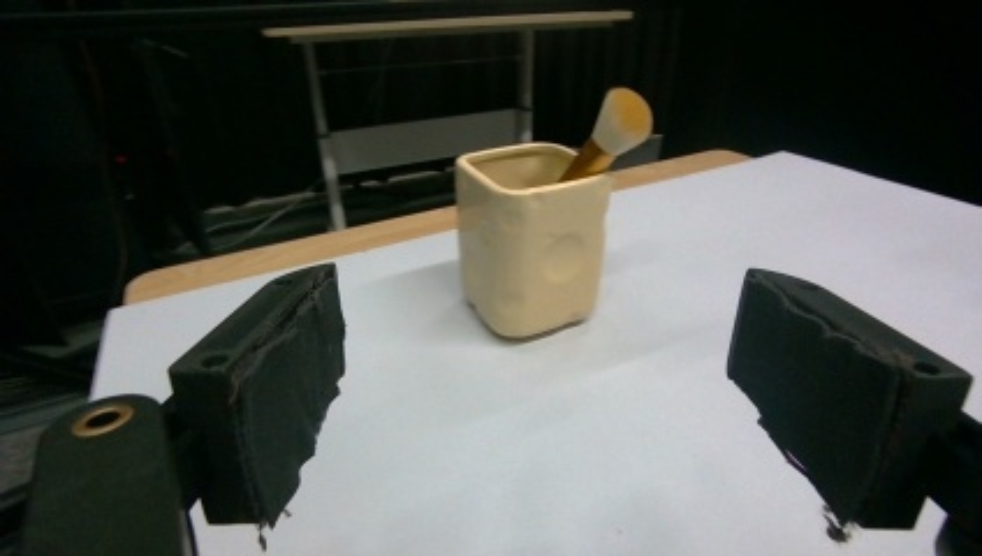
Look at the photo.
how wide would u say the cup is
Answer in cm.
Somewhere near 9.6 cm.
How long is the cup from one end to the other in cm?
About 13.6 cm.
Roughly how far is the cup at <529, 216> from the makeup brush at <621, 128> in the actual scene in cm?
It comes to 7.2 cm.
